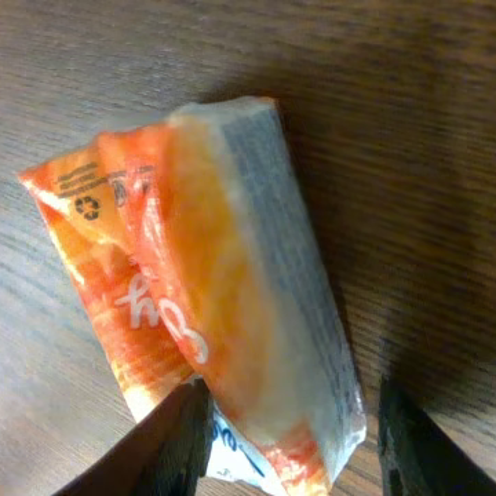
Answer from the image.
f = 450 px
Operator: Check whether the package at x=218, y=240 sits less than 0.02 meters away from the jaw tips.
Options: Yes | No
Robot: No
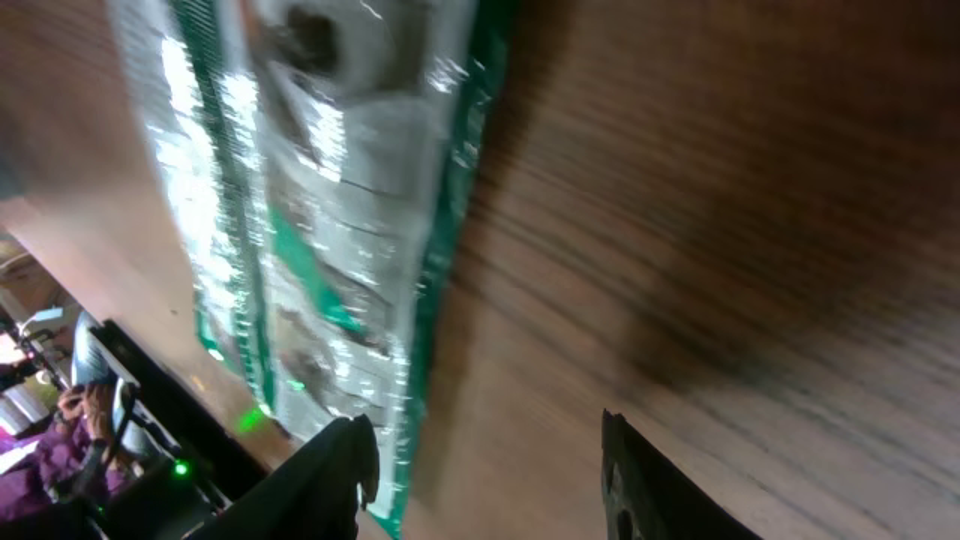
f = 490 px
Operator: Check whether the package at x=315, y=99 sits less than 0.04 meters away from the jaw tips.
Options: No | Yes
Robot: No
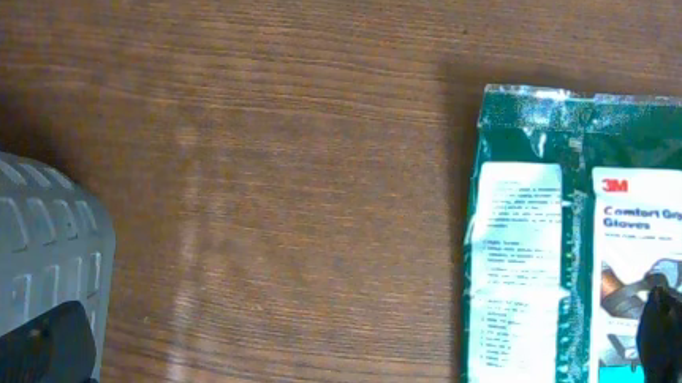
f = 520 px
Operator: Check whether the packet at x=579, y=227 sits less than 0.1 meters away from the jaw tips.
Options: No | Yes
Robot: No
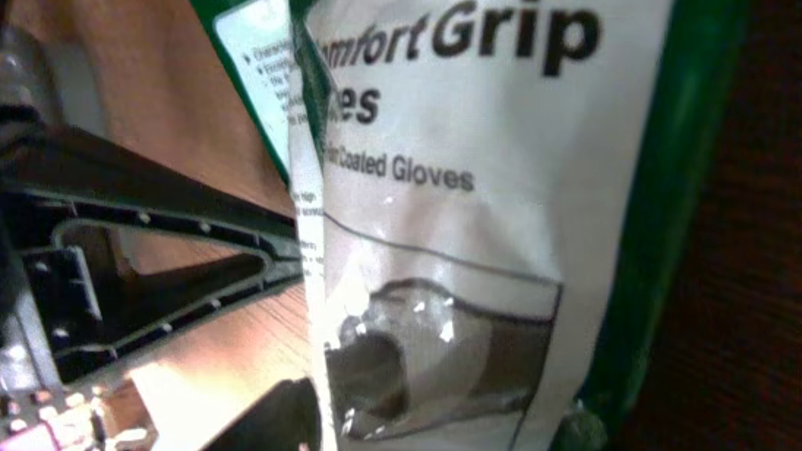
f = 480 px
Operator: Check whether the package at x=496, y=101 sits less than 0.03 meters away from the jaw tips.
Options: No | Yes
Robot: No
